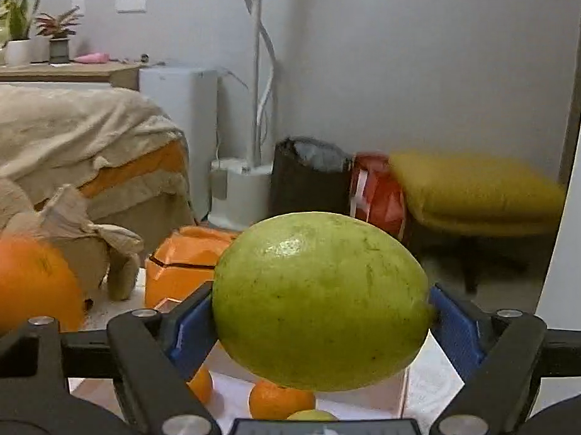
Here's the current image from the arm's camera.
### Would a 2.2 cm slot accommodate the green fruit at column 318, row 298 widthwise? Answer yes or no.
No.

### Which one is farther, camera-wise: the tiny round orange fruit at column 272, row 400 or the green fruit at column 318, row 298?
tiny round orange fruit

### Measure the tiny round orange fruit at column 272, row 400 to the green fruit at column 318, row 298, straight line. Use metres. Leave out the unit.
0.228

